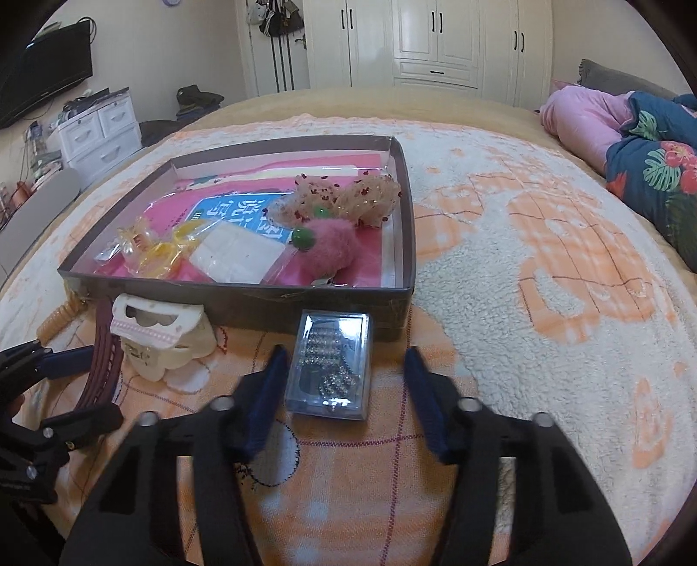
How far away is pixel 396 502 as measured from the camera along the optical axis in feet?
0.246

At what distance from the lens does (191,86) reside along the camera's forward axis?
1.575 m

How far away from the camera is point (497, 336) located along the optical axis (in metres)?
0.123

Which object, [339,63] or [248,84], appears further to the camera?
[248,84]

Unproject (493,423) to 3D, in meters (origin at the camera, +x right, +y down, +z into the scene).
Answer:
(0.044, 0.041, 0.064)

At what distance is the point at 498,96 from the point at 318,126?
2.470 m

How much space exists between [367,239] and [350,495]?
150 mm

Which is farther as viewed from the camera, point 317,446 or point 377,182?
point 377,182

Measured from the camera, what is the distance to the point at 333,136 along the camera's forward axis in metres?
0.263

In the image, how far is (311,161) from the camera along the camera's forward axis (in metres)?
0.279

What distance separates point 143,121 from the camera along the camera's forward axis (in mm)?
1301

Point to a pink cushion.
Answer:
[584,117]

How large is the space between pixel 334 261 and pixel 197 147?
49.4cm

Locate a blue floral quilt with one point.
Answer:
(654, 173)

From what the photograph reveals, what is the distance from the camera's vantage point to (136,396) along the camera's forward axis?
0.345 feet

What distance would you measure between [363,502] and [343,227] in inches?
5.30

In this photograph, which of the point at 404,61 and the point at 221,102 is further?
the point at 221,102

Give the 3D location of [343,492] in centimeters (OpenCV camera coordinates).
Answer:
(-0.1, 7.9, 8.0)

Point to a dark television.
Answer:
[44,82]

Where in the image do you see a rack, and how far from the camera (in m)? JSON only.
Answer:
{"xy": [282, 62], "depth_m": 2.191}

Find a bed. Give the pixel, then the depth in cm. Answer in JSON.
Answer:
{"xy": [544, 304], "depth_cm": 13.2}

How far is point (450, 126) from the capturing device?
0.450 m
